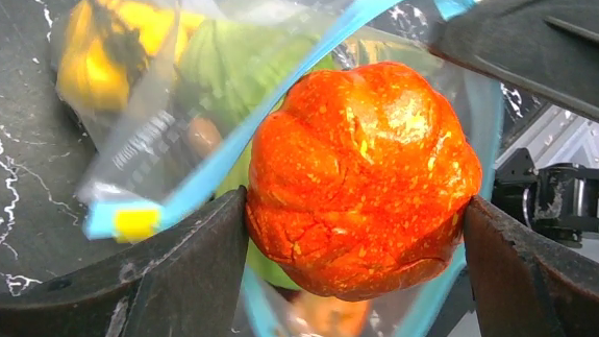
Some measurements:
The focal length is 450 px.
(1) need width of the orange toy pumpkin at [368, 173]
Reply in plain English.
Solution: 67mm or so.
